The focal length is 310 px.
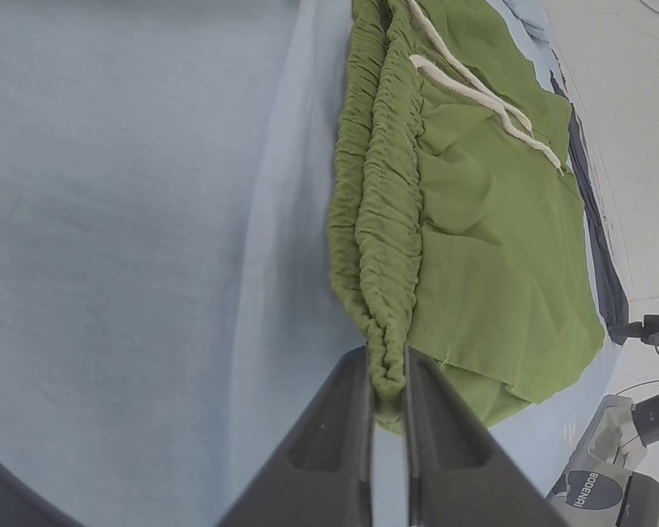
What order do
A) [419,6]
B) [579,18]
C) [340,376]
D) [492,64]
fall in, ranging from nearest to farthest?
1. [340,376]
2. [419,6]
3. [492,64]
4. [579,18]

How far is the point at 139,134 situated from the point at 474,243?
0.129 metres

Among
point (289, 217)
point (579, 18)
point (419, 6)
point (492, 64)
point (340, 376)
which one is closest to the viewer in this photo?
point (340, 376)

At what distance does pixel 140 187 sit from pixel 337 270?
67mm

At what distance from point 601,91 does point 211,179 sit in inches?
51.28

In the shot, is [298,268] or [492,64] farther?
[492,64]

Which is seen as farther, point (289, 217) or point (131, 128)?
point (289, 217)

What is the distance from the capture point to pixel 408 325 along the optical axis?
0.104 meters

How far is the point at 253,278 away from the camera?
0.102 metres

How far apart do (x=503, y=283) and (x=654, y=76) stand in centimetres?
123.5

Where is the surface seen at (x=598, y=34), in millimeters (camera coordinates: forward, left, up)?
(676, -1024, 845)

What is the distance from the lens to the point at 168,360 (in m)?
0.084

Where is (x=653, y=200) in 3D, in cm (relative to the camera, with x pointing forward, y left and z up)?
(61.2, -98.5, 13.8)

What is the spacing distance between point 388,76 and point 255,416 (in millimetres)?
145

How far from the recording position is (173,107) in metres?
0.089

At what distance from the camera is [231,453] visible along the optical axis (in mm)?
89

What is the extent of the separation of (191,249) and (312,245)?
4.3 cm

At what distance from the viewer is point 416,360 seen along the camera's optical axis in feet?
0.277

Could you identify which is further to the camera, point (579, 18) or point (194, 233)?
point (579, 18)

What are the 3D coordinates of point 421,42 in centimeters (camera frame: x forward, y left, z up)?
(14.6, -5.2, 13.0)

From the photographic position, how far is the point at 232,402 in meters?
0.092

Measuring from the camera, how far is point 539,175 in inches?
7.78

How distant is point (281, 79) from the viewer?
0.369 feet
